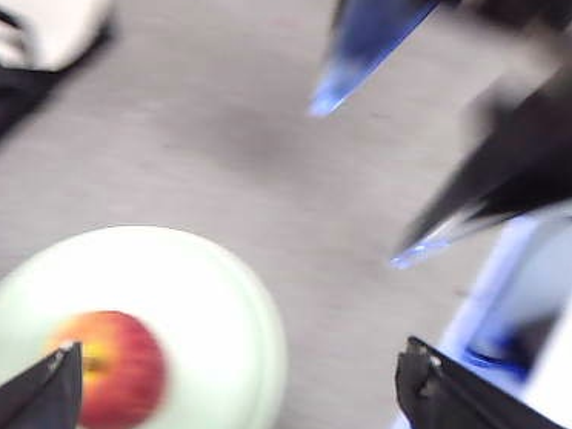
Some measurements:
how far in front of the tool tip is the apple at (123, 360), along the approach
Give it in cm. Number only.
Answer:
23.6
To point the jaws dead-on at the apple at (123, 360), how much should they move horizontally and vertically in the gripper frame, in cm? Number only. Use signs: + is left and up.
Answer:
6.8, -14.5
